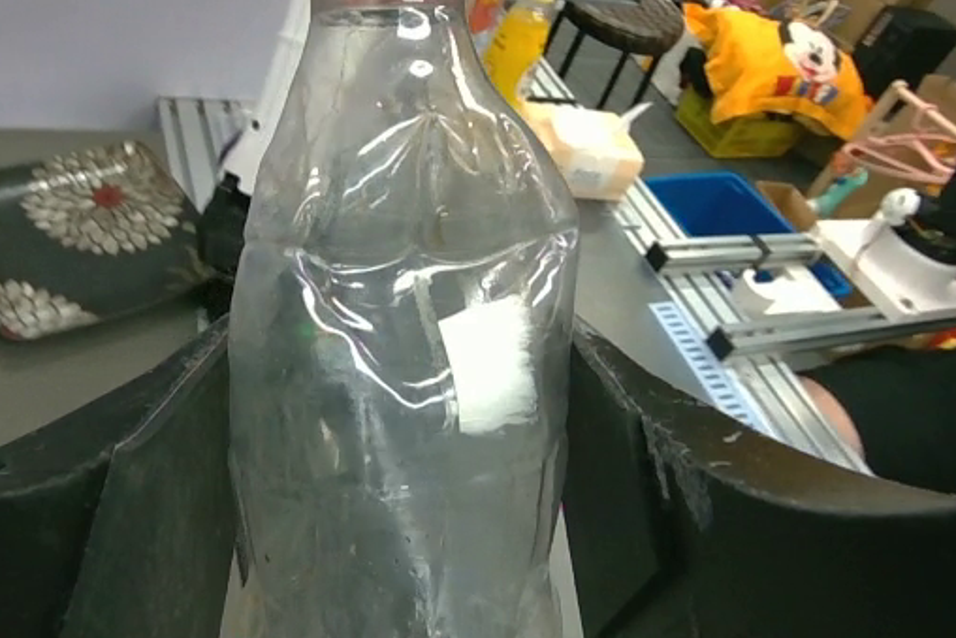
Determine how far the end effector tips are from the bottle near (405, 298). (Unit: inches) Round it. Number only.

2

